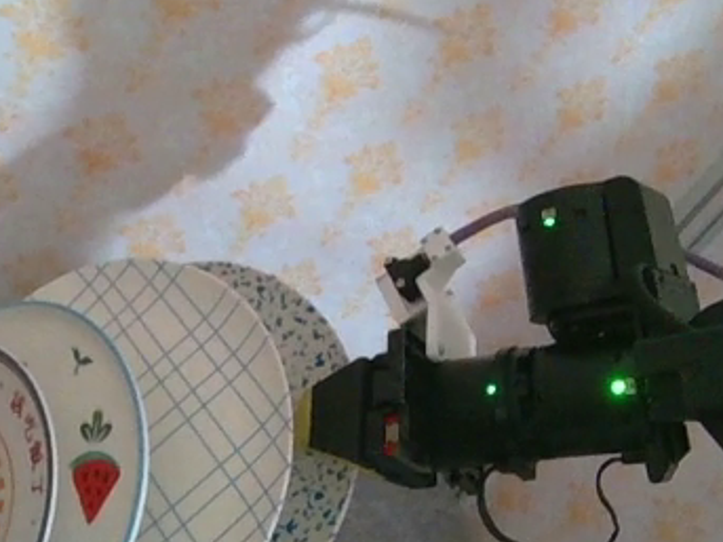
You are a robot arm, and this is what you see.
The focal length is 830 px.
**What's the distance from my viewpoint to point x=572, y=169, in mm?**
It's roughly 786 mm from the lens.

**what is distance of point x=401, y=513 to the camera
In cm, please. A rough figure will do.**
84 cm, roughly.

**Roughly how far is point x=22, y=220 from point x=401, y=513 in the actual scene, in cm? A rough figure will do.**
Somewhere around 48 cm.

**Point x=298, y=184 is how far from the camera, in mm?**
Roughly 676 mm.

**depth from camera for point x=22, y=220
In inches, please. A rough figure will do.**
23 in or so.

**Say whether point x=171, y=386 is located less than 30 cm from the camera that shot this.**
No.

